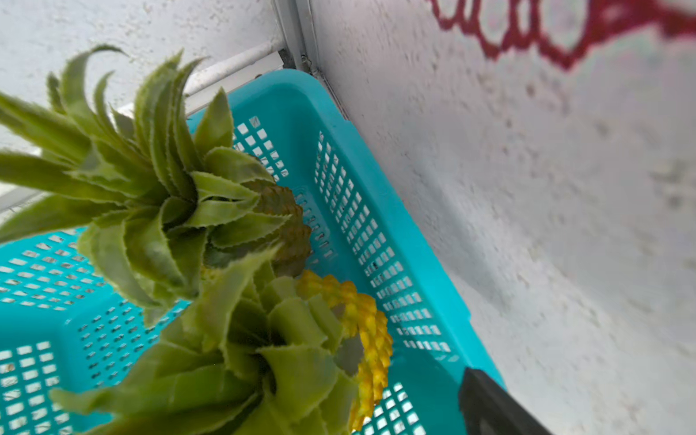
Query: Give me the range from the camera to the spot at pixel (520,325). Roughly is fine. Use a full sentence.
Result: The depth of the spot at pixel (520,325) is 21 cm.
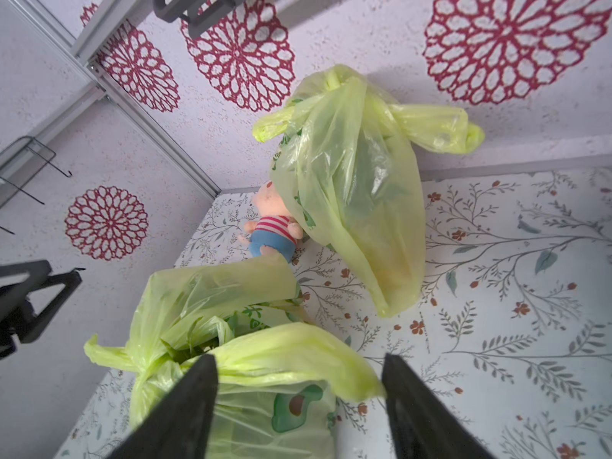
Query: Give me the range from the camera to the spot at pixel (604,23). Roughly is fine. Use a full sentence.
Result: The depth of the spot at pixel (604,23) is 26 cm.
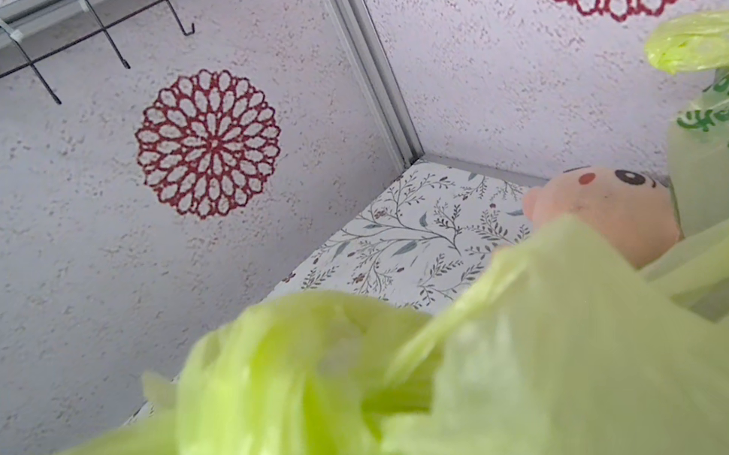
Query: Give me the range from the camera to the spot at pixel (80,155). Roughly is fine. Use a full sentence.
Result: The depth of the spot at pixel (80,155) is 56 cm.
